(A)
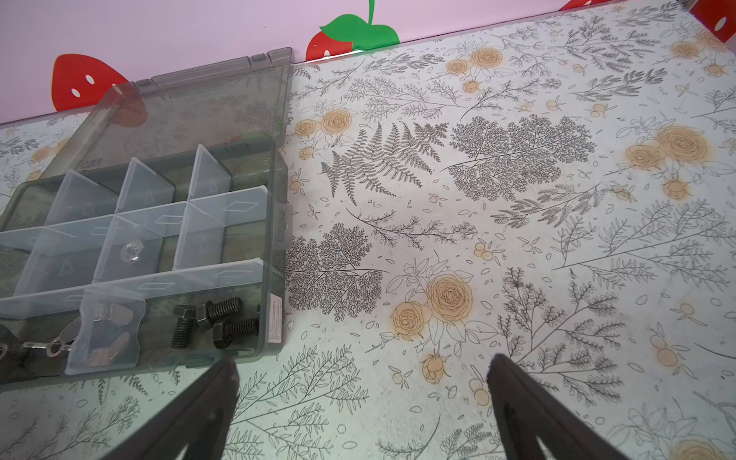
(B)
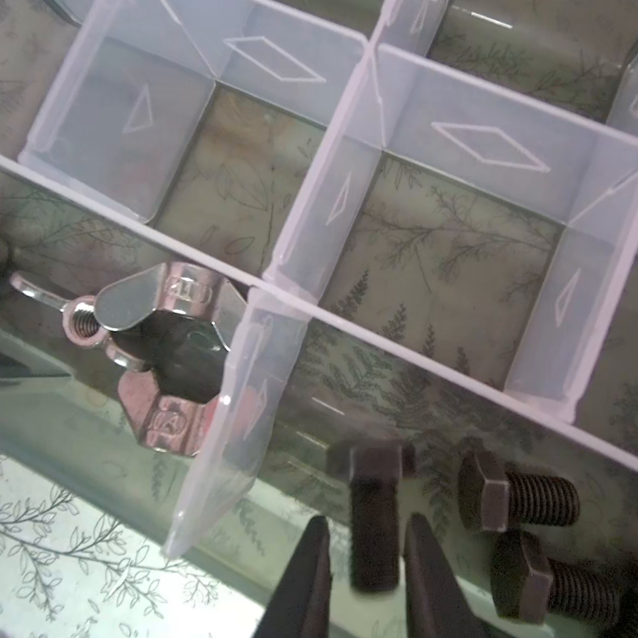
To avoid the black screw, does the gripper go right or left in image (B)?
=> left
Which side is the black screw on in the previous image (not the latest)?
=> left
